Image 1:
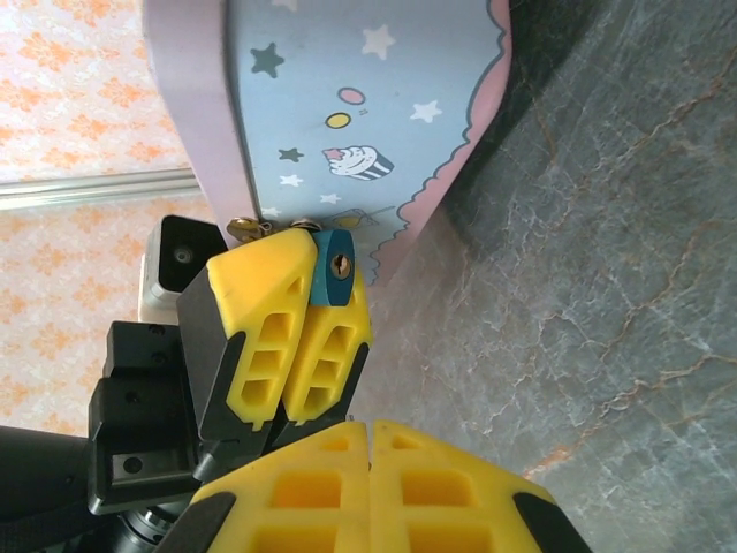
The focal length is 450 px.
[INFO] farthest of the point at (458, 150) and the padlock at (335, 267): padlock at (335, 267)
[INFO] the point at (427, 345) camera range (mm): 284
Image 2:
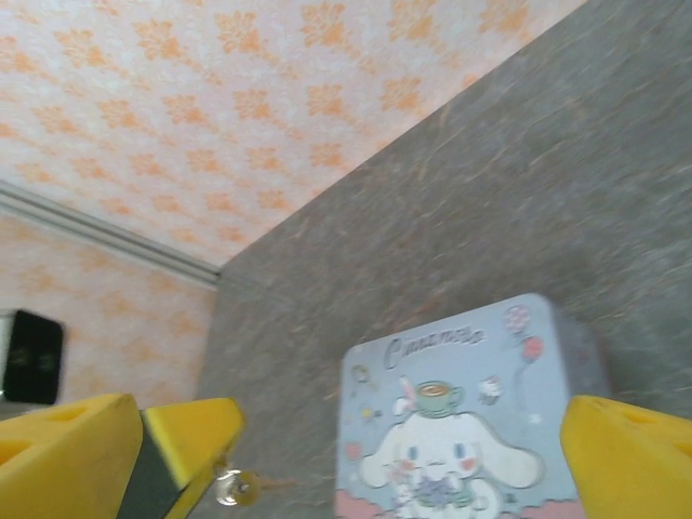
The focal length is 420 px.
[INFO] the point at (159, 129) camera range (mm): 580
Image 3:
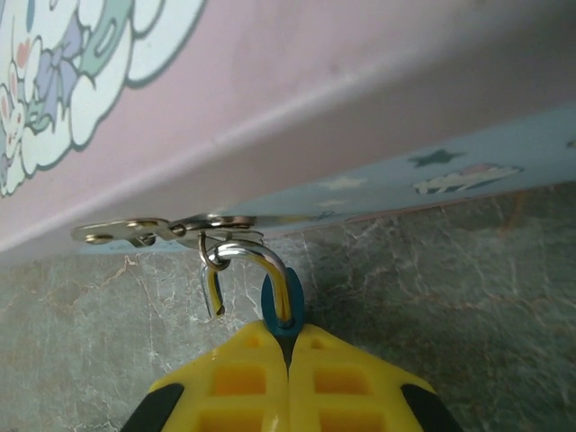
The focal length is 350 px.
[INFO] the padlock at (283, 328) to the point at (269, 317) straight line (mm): 5
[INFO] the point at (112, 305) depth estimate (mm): 200
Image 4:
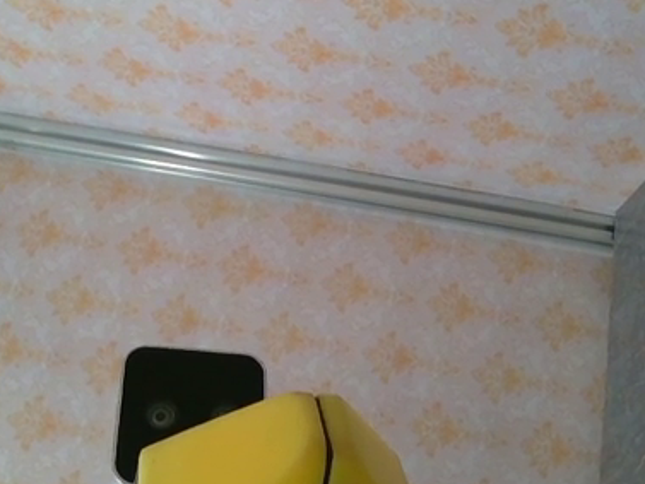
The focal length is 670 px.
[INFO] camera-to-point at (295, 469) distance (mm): 93
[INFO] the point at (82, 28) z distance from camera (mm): 644
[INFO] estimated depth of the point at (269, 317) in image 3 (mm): 90
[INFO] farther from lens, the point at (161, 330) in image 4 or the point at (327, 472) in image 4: point at (161, 330) in image 4
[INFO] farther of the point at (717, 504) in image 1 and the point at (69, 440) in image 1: point at (69, 440) in image 1
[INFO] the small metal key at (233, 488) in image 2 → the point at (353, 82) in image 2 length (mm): 448
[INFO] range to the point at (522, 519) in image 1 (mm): 58
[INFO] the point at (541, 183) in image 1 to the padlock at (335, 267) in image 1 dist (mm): 80
